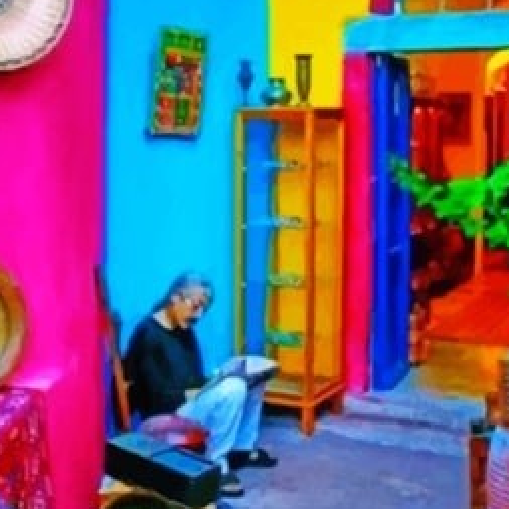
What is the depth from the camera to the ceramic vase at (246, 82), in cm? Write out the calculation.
Edges: (245, 59), (245, 106)
Actual size parallel to the image plane ~ 25.7 cm
Apparent size = 106 - 59 = 47 px
Focal length ~ 1050 px
Depth = focal length * actual size / apparent size = 1050 * 25.7 / 47 = 574.1 cm
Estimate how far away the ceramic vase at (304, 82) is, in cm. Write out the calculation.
Edges: (302, 53), (302, 104)
Actual size parallel to the image plane ~ 27.4 cm
Apparent size = 104 - 53 = 51 px
Depth = focal length * actual size / apparent size = 1050 * 27.4 / 51 = 564.1 cm
